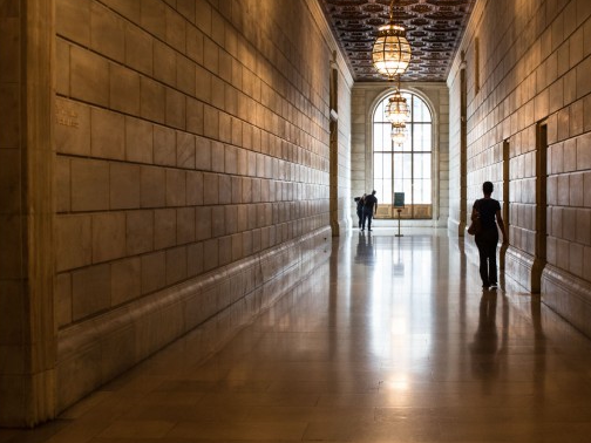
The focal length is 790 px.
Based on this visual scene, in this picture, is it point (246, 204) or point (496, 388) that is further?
point (246, 204)

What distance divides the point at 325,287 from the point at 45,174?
7.20m

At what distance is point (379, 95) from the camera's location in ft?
111

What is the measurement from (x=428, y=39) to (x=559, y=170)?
51.5ft

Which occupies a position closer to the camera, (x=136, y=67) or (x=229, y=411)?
(x=229, y=411)

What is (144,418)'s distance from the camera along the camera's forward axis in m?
5.09

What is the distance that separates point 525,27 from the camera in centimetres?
1195

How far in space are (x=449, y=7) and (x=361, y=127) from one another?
13.9m

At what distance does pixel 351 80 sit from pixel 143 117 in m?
25.2

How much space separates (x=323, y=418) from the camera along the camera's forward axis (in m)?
4.92

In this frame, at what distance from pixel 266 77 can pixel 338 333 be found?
6.36 meters

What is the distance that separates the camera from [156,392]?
5.78 metres

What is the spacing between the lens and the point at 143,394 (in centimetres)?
572

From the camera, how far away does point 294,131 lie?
54.3 ft

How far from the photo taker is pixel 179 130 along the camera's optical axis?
8208 millimetres

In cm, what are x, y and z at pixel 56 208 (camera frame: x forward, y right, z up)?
(536, -153, 8)

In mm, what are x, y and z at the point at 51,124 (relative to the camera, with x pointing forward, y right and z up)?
(5191, -1515, 601)

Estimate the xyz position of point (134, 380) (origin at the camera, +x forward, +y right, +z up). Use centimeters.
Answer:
(617, -122, -122)

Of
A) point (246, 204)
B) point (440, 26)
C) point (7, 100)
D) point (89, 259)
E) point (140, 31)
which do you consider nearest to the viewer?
point (7, 100)

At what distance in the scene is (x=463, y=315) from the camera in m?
8.97

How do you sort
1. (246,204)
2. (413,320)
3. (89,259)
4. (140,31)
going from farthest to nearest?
1. (246,204)
2. (413,320)
3. (140,31)
4. (89,259)

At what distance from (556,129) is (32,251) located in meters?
6.76

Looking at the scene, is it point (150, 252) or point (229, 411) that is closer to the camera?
point (229, 411)
